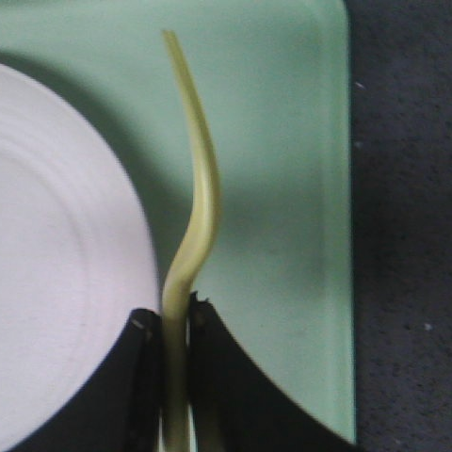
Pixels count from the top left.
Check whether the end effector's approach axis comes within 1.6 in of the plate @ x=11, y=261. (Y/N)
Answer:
N
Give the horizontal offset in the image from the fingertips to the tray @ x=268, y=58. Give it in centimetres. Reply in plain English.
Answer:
To line the gripper up with the tray @ x=268, y=58, it needs to move 4.4 cm to the right.
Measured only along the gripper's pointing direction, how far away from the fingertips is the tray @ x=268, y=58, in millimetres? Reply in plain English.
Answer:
The forward offset of the tray @ x=268, y=58 from the gripper's fingertips along the tool axis is 127 mm.
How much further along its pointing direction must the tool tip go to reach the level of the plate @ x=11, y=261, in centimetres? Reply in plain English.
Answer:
For the fingertips to be even with the plate @ x=11, y=261, the arm must advance 10.4 cm.
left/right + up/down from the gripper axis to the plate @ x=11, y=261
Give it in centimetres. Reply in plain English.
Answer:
The alignment correction needed for the plate @ x=11, y=261 in the end effector's frame is 7.8 cm to the left and 2.9 cm down.
